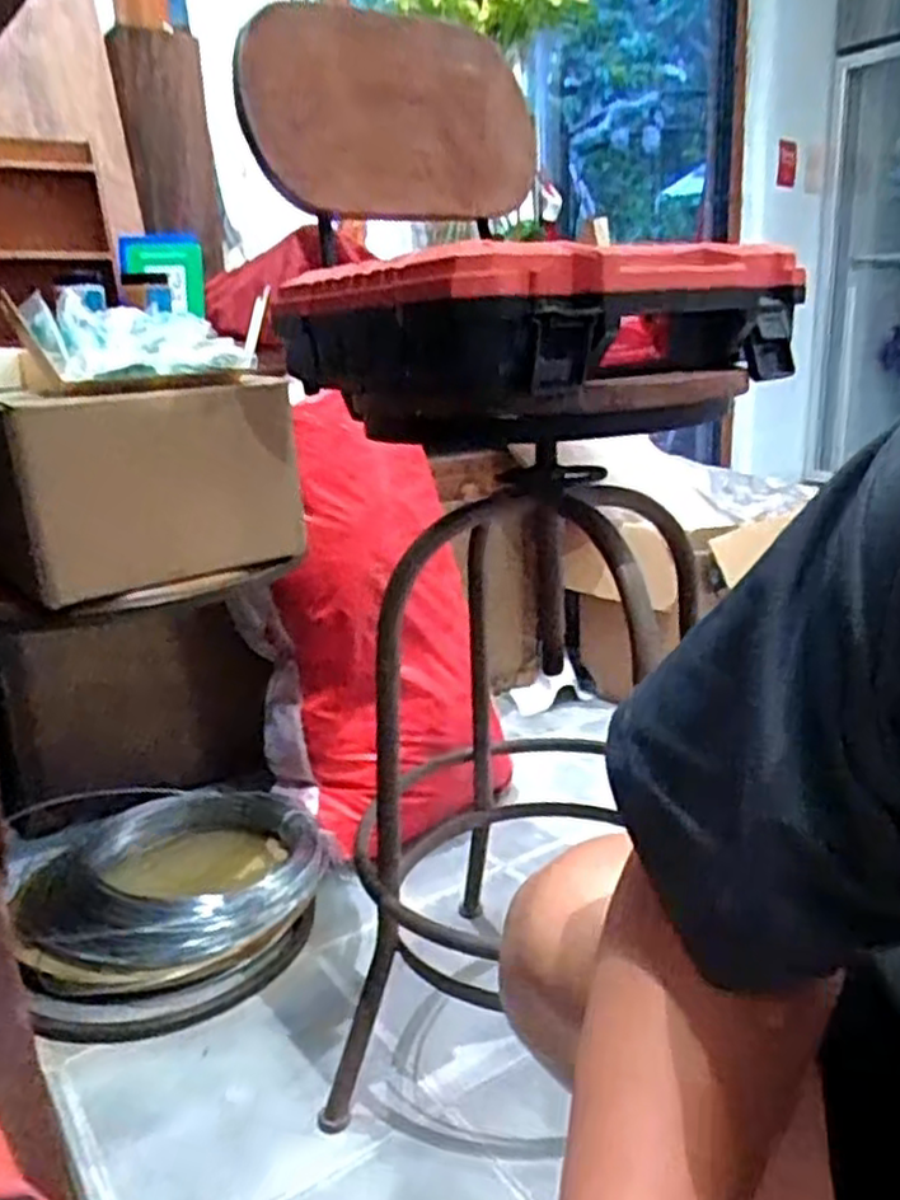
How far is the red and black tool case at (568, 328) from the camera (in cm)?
75.6
